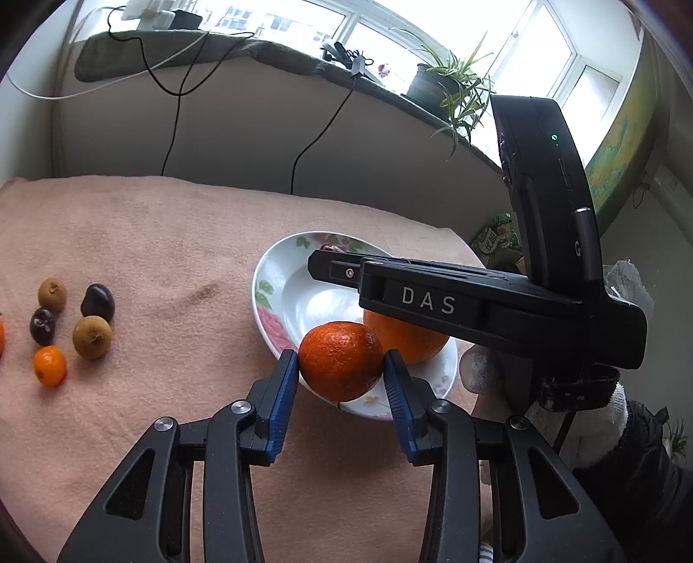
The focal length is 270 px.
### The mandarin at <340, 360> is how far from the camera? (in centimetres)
10.6 centimetres

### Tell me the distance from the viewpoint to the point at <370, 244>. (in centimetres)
26.8 centimetres

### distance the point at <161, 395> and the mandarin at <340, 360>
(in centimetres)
11.1 centimetres

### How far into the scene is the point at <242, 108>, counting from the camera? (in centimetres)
32.4 centimetres

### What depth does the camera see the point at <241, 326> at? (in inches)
7.1 inches

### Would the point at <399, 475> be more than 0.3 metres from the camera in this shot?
No

